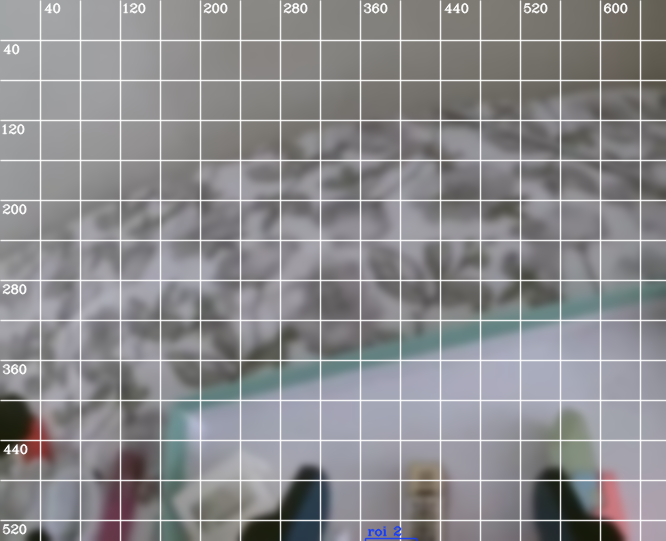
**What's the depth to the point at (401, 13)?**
0.374m

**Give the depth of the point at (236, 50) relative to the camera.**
0.408m

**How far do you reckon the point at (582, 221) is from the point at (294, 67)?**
0.306m

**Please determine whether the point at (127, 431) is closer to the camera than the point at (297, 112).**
yes

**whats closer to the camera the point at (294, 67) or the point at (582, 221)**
the point at (582, 221)

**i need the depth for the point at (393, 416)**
0.224m

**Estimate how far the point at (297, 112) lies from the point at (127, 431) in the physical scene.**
0.338m

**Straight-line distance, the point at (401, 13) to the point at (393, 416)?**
0.354m

